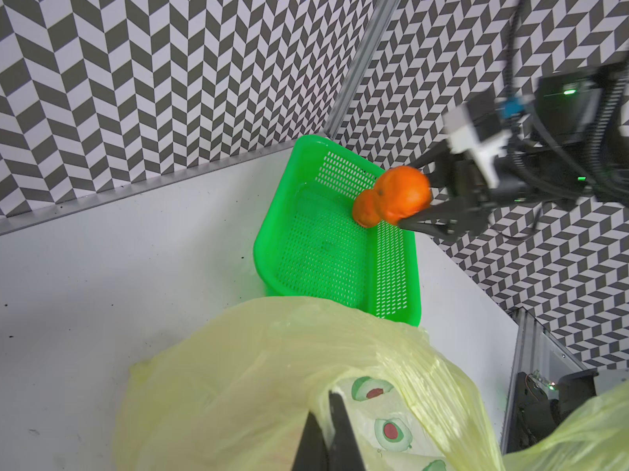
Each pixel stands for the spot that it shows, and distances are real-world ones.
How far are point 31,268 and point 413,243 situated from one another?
1.784ft

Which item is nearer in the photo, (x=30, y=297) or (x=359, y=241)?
(x=30, y=297)

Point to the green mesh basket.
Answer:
(268, 236)

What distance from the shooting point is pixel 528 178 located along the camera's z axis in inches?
11.27

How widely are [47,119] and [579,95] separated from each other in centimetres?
55.1

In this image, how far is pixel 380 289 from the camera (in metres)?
0.47

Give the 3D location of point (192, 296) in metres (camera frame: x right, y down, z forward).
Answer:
(-0.174, 0.083, 0.372)

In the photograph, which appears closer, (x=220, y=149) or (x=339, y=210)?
(x=220, y=149)

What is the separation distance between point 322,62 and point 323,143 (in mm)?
176

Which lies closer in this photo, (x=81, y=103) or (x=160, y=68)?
(x=81, y=103)

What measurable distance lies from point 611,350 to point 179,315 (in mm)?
909

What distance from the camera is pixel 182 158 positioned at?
1.550 feet

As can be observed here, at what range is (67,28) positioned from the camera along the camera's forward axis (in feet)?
0.89

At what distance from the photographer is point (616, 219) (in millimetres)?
517

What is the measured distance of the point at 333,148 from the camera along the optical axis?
1.782ft

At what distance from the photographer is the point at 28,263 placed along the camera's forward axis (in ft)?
1.05

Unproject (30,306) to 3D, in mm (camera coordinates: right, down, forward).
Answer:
(-323, 76, 295)

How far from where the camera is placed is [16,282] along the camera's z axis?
303 millimetres
